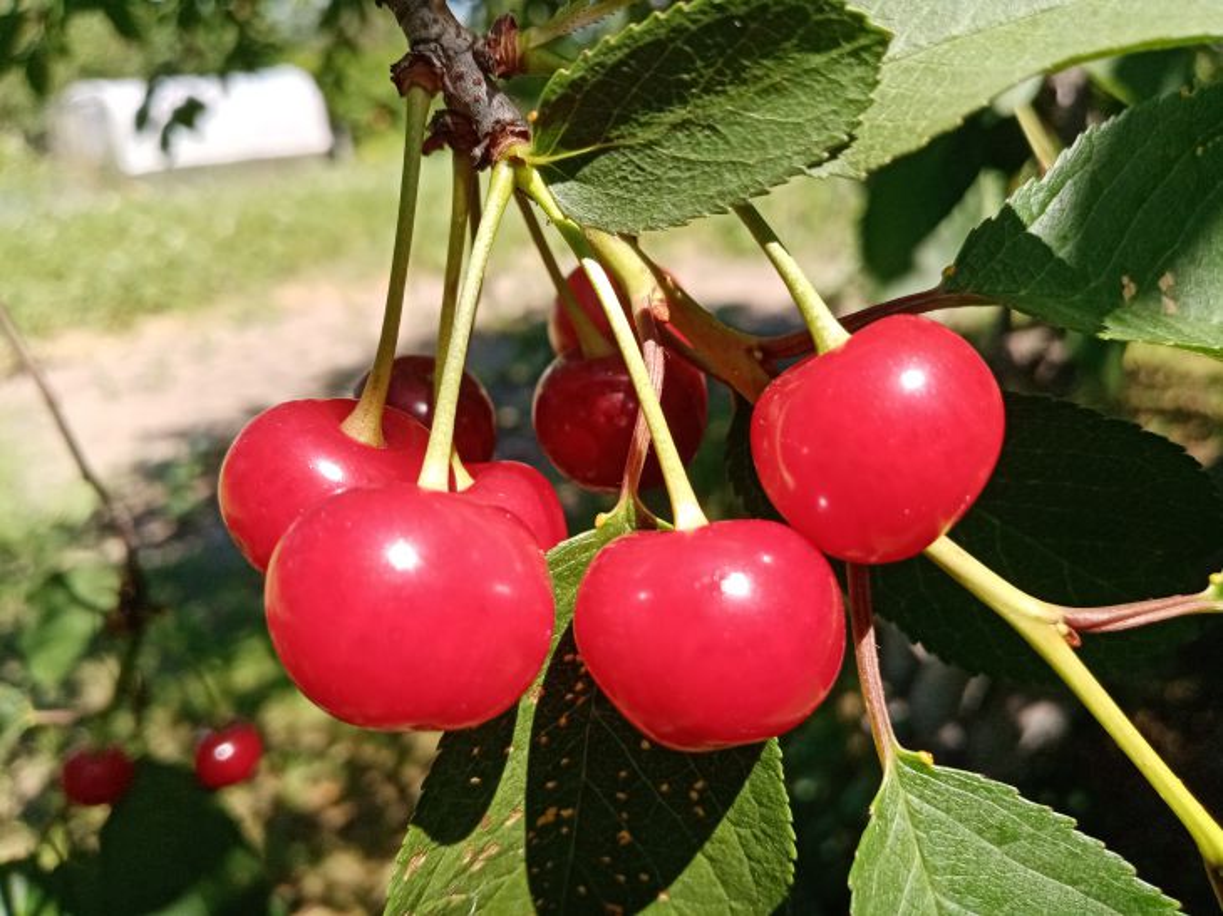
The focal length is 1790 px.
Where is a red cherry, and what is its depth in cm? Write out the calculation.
Pixel: (409, 608)
Endpoints: (265, 591), (550, 625)
Span in the image = sqrt((550 - 265)**2 + (625 - 591)**2) = 287 px
True span ~ 2.0 cm
Distance from the camera = focal length * true span / span in the image = 1790 * 2.0 / 287 = 12.5 cm
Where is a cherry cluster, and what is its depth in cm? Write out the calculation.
Pixel: (649, 593)
Endpoints: (267, 586), (984, 479)
Span in the image = sqrt((984 - 267)**2 + (586 - 479)**2) = 725 px
True span ~ 5.2 cm
Distance from the camera = focal length * true span / span in the image = 1790 * 5.2 / 725 = 12.8 cm
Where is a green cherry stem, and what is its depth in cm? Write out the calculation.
Pixel: (625, 337)
Endpoints: (525, 166), (699, 524)
Span in the image = sqrt((699 - 525)**2 + (524 - 166)**2) = 398 px
True span ~ 3.0 cm
Distance from the camera = focal length * true span / span in the image = 1790 * 3.0 / 398 = 13.5 cm
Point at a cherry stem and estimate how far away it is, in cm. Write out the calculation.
Pixel: (394, 307)
Endpoints: (367, 444), (424, 89)
Span in the image = sqrt((424 - 367)**2 + (444 - 89)**2) = 360 px
True span ~ 3.0 cm
Distance from the camera = focal length * true span / span in the image = 1790 * 3.0 / 360 = 14.9 cm
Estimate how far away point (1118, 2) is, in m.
0.128
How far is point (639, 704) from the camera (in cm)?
12.9
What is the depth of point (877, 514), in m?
0.128
